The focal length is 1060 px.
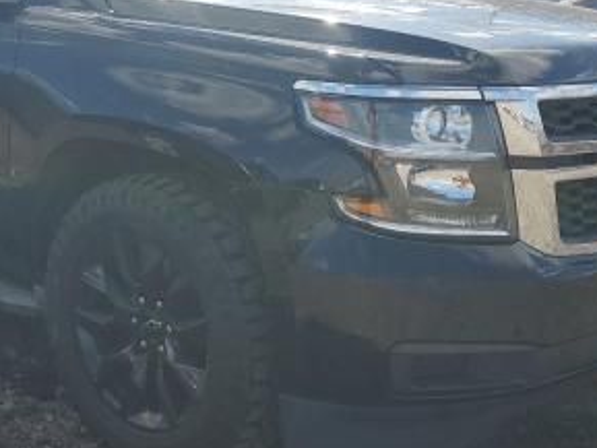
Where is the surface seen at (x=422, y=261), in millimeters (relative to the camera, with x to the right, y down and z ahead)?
(294, 88, 2624)

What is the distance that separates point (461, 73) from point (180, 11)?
874mm

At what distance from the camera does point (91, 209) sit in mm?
3117

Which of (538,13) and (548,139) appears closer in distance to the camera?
(548,139)

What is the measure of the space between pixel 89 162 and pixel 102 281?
0.38m

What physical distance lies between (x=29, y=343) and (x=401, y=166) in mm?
2138

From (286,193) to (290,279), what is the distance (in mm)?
223

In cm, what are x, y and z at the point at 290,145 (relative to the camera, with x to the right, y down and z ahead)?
(-2, -20, 271)

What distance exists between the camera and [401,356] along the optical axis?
106 inches

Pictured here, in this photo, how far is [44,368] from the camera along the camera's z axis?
3.96m

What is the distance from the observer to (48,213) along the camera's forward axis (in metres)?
3.40

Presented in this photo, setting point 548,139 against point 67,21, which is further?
point 67,21

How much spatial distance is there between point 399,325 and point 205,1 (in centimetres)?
114

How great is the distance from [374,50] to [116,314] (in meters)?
1.12

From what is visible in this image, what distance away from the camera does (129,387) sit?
3199 millimetres

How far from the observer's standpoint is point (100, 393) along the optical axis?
3.25 meters

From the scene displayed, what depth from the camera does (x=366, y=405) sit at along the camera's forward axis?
274 cm

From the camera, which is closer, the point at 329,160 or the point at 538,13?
the point at 329,160

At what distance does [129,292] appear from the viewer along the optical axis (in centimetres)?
313

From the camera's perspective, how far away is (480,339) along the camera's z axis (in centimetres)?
270

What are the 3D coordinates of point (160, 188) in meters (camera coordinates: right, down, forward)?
(-0.39, -0.10, 2.99)
